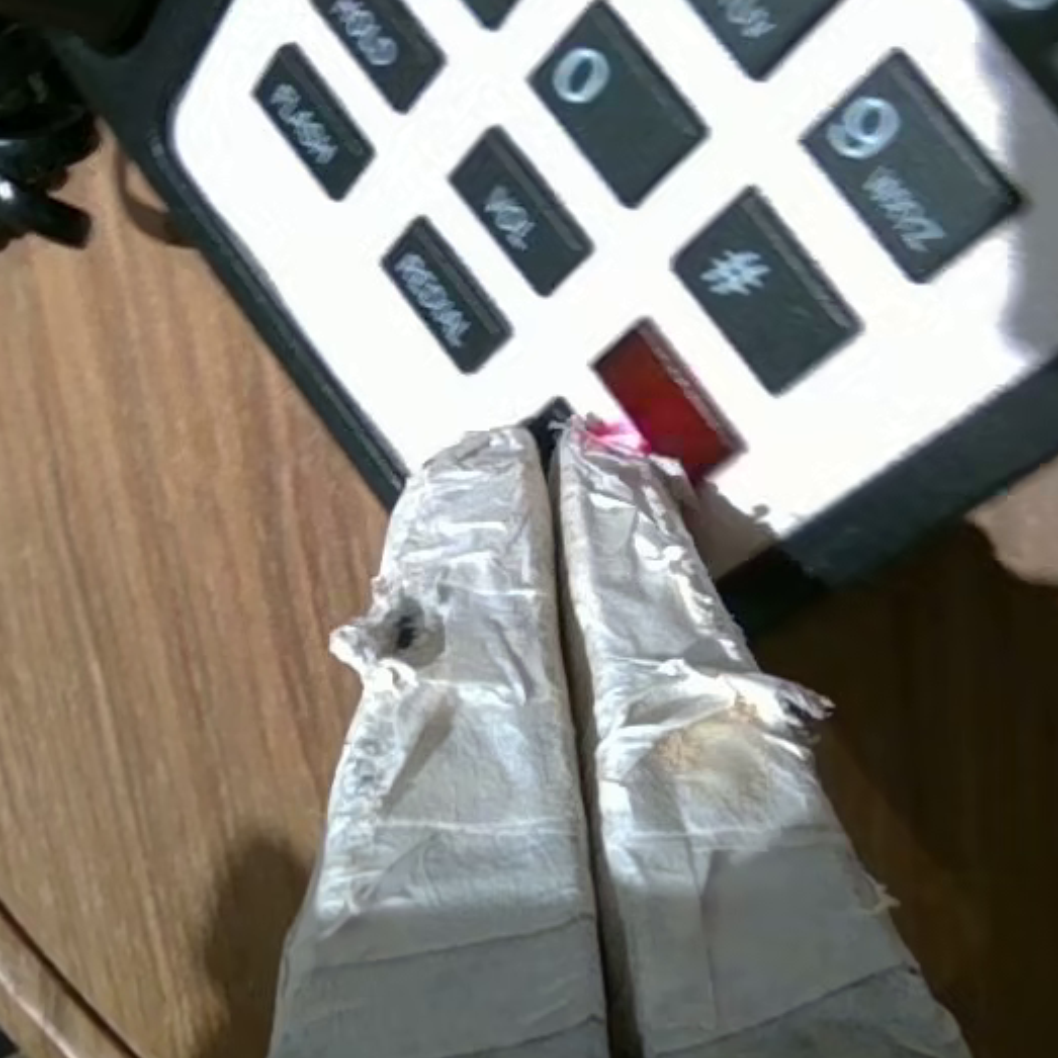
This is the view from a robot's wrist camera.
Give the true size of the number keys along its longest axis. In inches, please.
0.6 inches
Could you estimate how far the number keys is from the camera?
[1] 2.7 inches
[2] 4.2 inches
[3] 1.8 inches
[2]
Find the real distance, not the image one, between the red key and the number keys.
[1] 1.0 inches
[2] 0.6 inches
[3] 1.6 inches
[1]
